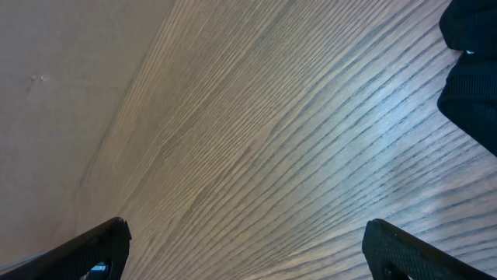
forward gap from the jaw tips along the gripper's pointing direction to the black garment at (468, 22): 10.3 cm
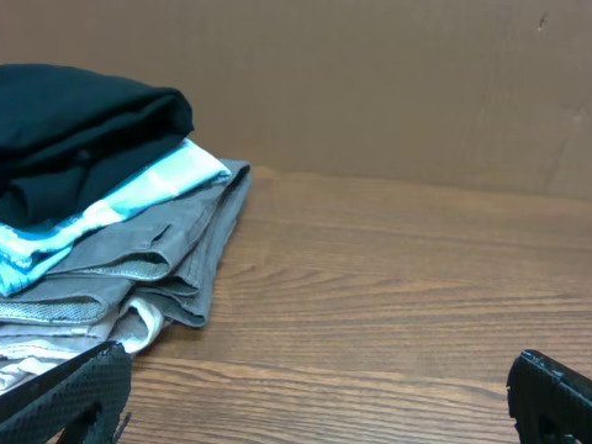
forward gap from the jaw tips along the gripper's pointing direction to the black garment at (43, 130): 21.0 cm
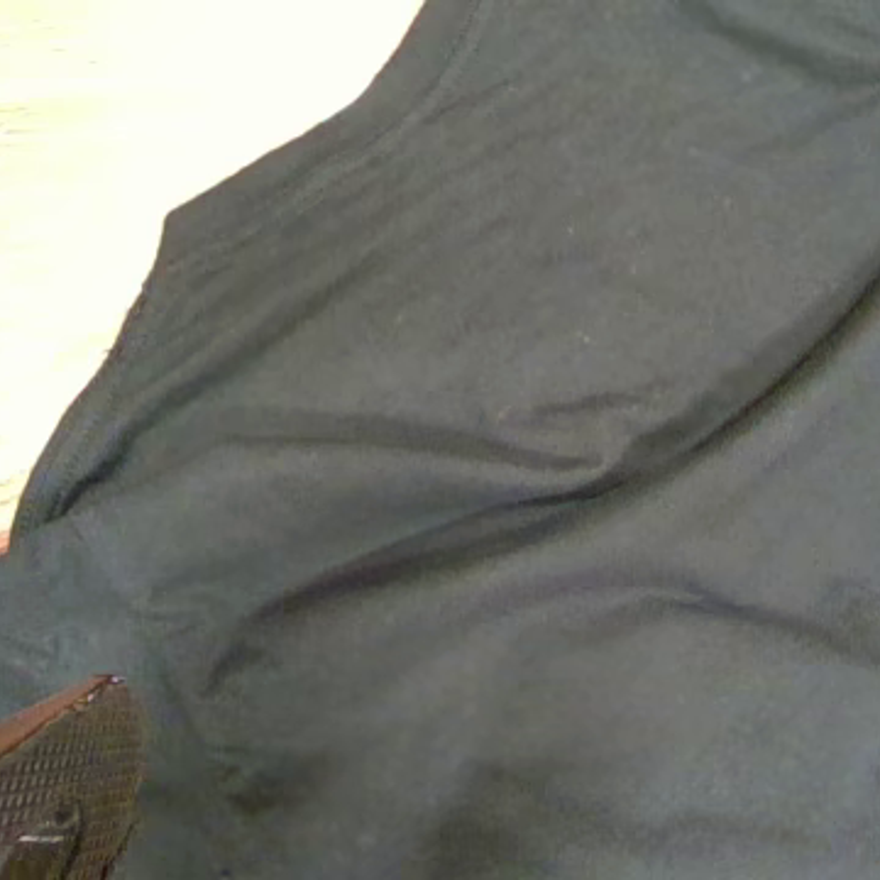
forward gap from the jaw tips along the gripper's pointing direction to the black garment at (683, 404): 21.8 cm
